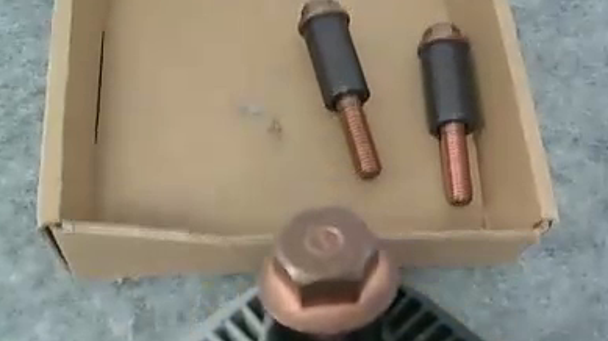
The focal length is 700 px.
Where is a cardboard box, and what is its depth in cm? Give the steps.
Location: (66, 83)
Endpoints: (50, 67), (520, 50)
Apparent size = √((520 − 50)² + (67 − 50)²) = 470 px
Actual size ≈ 15.5 cm
Depth = focal length × actual size ÷ apparent size = 700 × 15.5 ÷ 470 = 23.1 cm
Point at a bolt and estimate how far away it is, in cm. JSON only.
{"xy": [329, 258], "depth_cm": 10.5}
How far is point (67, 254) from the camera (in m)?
0.21
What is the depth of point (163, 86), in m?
0.26
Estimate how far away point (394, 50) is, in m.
0.29
